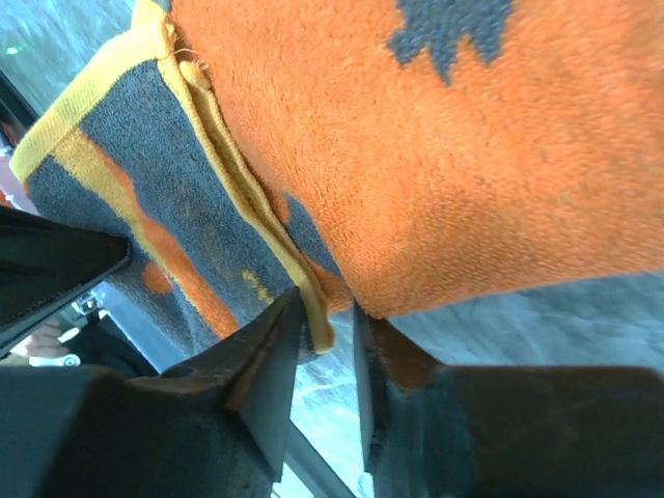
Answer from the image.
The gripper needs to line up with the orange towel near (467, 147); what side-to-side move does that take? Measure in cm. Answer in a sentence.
Lining my fingers up with the orange towel near (467, 147) takes a sideways move of 3.2cm to the right.
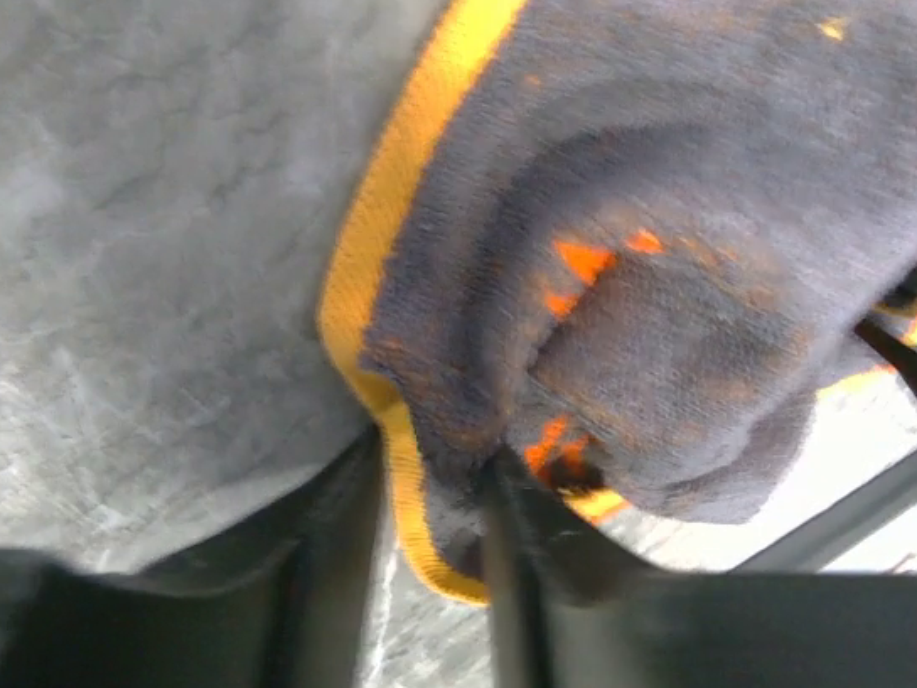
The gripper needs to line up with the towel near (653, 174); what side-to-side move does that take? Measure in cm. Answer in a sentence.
Lining my fingers up with the towel near (653, 174) takes a sideways move of 3.8cm to the right.
